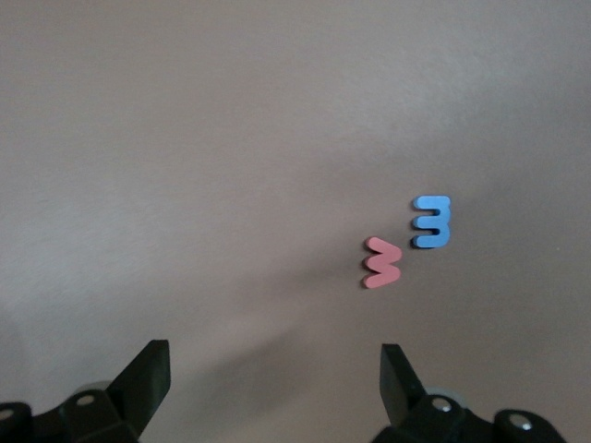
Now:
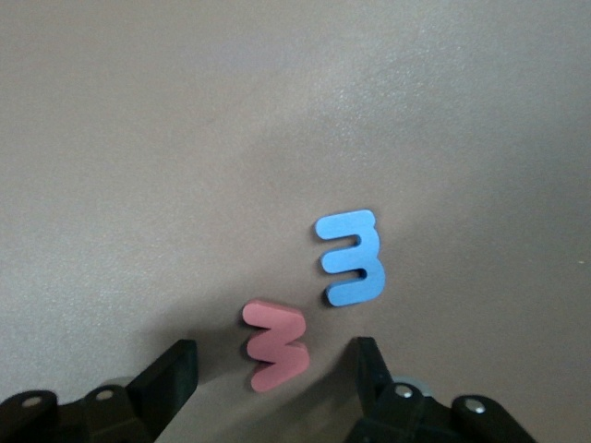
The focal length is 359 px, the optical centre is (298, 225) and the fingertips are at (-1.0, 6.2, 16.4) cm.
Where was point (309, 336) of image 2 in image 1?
[400, 262]
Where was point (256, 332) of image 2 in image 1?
[373, 254]
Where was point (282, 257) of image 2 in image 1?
[392, 215]
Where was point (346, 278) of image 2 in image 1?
[427, 232]
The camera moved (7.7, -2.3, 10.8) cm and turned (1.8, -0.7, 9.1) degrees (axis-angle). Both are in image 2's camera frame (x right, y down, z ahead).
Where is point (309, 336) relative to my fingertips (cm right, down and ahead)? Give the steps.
Match in image 1: (400, 262)
Lens distortion: small
Corrected for the turn = (400, 262) rotated by (-1.8, 0.7, -9.1) degrees = (411, 256)
Shift in x = 411 − 309 = 102 px
Pixels from centre = 411 − 298 = 113 px
Depth = (focal length × move right − pixels from centre × move ahead) ÷ shift = (359 × 7.7 − 113 × 10.8) ÷ 102 = (2764.3 − 1220.4) ÷ 102 = 1543.9 ÷ 102 = 15.1 cm
Right of the camera = (x − centre x) × depth ÷ focal length = (309 − 298) × 15.1 ÷ 359 = 0.5 cm
Down from the camera = (y − centre y) × depth ÷ focal length = (336 − 225) × 15.1 ÷ 359 = 4.7 cm
Offset = (right, down, depth) − fingertips = (0.5, 4.7, 15.1) − (-1.0, 6.2, 16.4) = (1.5, -1.5, -1.3) cm
Is that point where the fingertips would close? maybe
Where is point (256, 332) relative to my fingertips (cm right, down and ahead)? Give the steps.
Match in image 1: (373, 254)
Lens distortion: small
Corrected for the turn = (373, 254) rotated by (-1.8, 0.7, -9.1) degrees = (382, 253)
Shift in x = 382 − 256 = 126 px
Pixels from centre = 382 − 298 = 84 px
Depth = (focal length × move right − pixels from centre × move ahead) ÷ shift = (359 × 7.7 − 84 × 10.8) ÷ 126 = (2764.3 − 907.2) ÷ 126 = 1857.1 ÷ 126 = 14.7 cm
Right of the camera = (x − centre x) × depth ÷ focal length = (256 − 298) × 14.7 ÷ 359 = -1.7 cm
Down from the camera = (y − centre y) × depth ÷ focal length = (332 − 225) × 14.7 ÷ 359 = 4.4 cm
Offset = (right, down, depth) − fingertips = (-1.7, 4.4, 14.7) − (-1.0, 6.2, 16.4) = (-0.7, -1.8, -1.7) cm
Is that point where the fingertips would close? no
